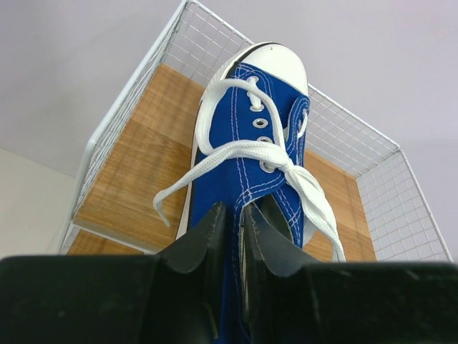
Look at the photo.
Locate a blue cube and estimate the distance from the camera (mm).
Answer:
not in frame
